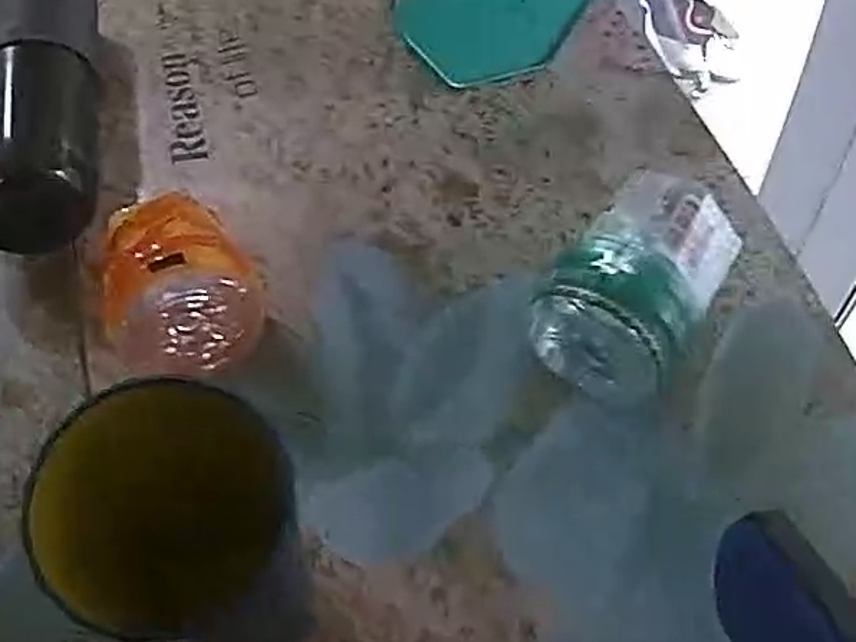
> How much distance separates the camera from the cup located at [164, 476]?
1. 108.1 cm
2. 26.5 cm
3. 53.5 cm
2.
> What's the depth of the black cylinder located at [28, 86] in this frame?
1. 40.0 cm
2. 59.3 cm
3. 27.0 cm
1.
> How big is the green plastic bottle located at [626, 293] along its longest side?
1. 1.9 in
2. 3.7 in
2.
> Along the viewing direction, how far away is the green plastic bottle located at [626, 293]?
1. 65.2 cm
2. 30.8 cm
2.
